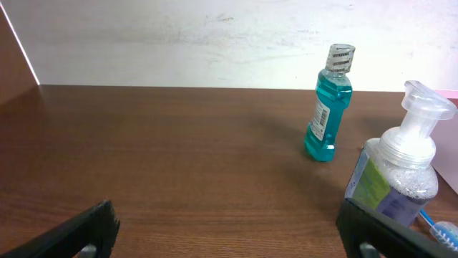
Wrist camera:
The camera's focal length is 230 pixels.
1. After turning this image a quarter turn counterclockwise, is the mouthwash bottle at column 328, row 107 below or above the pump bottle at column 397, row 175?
below
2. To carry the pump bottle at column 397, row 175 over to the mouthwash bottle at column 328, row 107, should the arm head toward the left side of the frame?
yes
